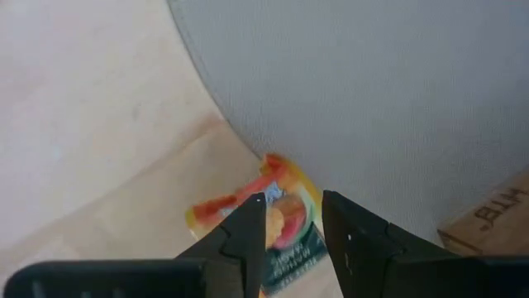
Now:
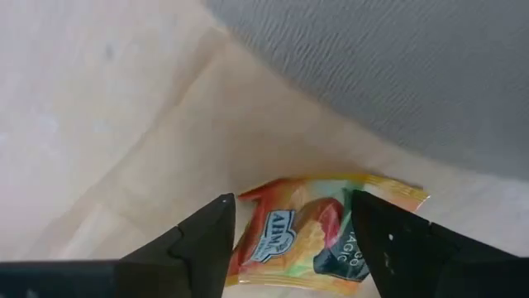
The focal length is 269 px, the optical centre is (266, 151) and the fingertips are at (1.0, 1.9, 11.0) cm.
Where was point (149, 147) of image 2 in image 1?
[133, 188]
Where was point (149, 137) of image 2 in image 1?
[137, 179]
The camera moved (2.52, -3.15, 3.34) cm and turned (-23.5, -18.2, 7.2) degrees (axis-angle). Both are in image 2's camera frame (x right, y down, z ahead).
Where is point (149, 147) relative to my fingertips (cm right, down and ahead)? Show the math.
Same point in image 1: (133, 188)
Lens distortion: small
With the camera's turn undone = (133, 188) rotated by (23.5, 18.2, -7.2) degrees = (225, 87)
Disparity in x = 225 - 149 = 76 px
Pixels from centre = 225 - 266 = -41 px
Depth = (focal length * move right - pixels from centre * move ahead) / disparity = (269 * 2.52 - (-41) * 3.34) / 76 = (677.88 - (-136.94)) / 76 = 814.82 / 76 = 10.7 cm
Right of the camera = (x - centre x) * depth / focal length = (149 - 266) * 10.7 / 269 = -4.7 cm
Down from the camera = (y - centre y) * depth / focal length = (147 - 151) * 10.7 / 269 = -0.2 cm
From the fingertips = (right, down, depth) - fingertips = (-4.7, -0.2, 10.7) - (1.0, 1.9, 11.0) = (-5.7, -2.1, -0.3) cm
Would closing now pinch that exact spot? no
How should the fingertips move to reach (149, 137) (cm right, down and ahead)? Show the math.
Same point in image 1: (137, 179)
Lens distortion: small
With the camera's turn undone = (137, 179) rotated by (23.5, 18.2, -7.2) degrees = (227, 78)
Disparity in x = 227 - 149 = 78 px
Pixels from centre = 227 - 266 = -39 px
Depth = (focal length * move right - pixels from centre * move ahead) / disparity = (269 * 2.52 - (-39) * 3.34) / 78 = (677.88 - (-130.26)) / 78 = 808.14 / 78 = 10.4 cm
Right of the camera = (x - centre x) * depth / focal length = (149 - 266) * 10.4 / 269 = -4.5 cm
Down from the camera = (y - centre y) * depth / focal length = (137 - 151) * 10.4 / 269 = -0.5 cm
From the fingertips = (right, down, depth) - fingertips = (-4.5, -0.5, 10.4) - (1.0, 1.9, 11.0) = (-5.5, -2.4, -0.6) cm
Would closing now pinch that exact spot? no
